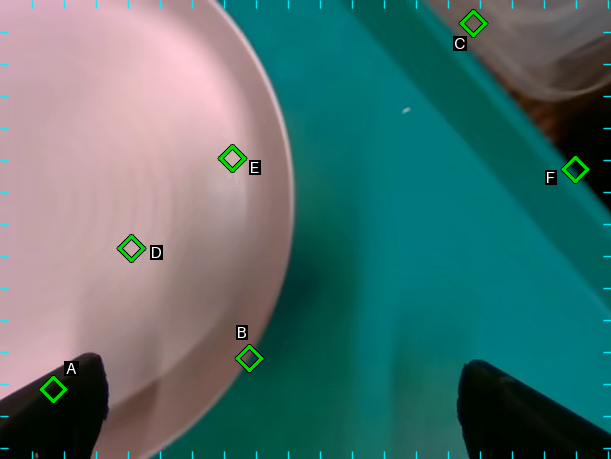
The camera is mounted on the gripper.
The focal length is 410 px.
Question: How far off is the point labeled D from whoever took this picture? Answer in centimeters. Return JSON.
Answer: {"result_cm": 14.5}

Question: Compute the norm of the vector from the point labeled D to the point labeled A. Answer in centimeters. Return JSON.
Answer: {"result_cm": 7.9}

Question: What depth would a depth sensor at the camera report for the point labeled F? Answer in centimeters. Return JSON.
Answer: {"result_cm": 15.3}

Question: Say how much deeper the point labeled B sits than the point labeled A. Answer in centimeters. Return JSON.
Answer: {"result_cm": 7.8}

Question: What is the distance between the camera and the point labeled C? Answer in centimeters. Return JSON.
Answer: {"result_cm": 15.6}

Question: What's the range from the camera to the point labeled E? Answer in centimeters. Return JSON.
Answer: {"result_cm": 14.5}

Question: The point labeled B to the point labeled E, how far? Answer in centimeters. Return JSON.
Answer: {"result_cm": 7.2}

